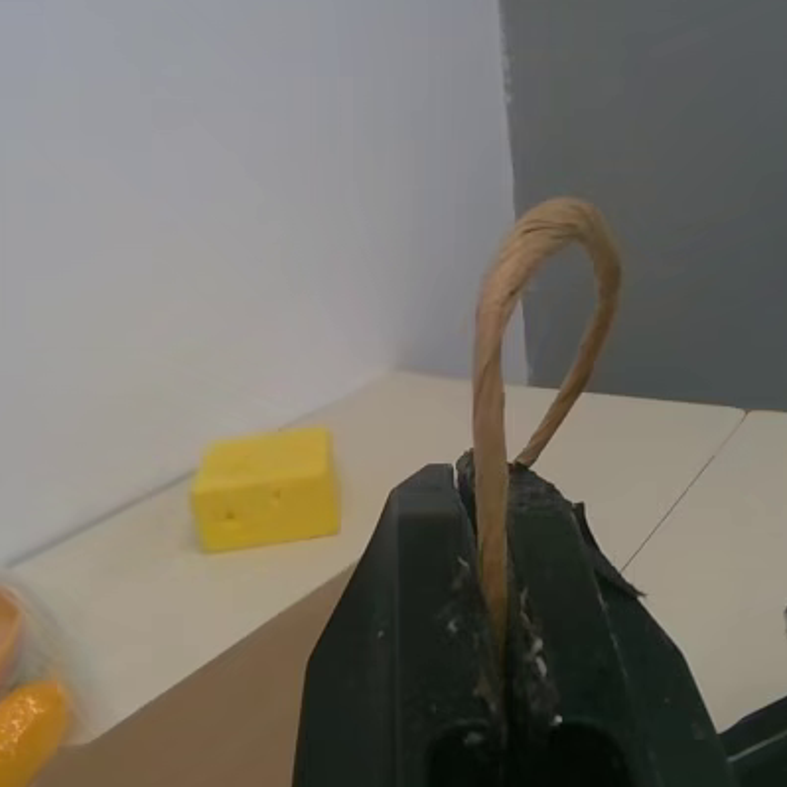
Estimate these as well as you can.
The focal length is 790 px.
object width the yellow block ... 0.103 metres
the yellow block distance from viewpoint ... 0.541 metres
